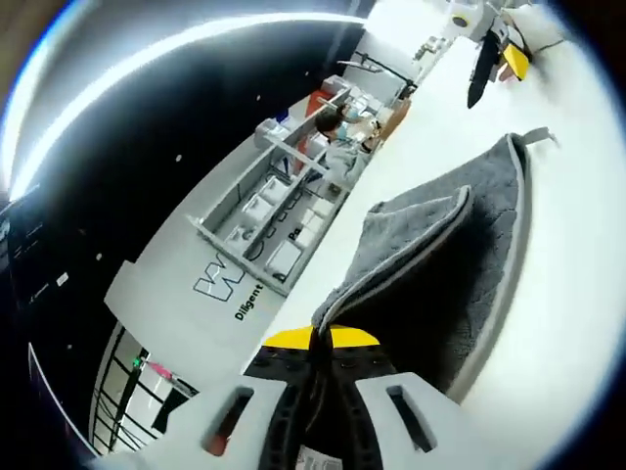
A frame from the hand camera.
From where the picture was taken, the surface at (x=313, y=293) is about 0.6 m away.
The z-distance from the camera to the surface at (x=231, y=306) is 2.3 m.
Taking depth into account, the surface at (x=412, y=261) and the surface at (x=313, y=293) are 0.5 m apart.
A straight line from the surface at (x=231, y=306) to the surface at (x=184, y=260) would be 0.9 m long.
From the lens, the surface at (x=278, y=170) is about 3.2 m away.
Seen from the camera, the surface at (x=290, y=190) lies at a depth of 2.4 m.
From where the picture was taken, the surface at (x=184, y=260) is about 2.3 m away.
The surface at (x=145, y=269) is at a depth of 2.0 m.
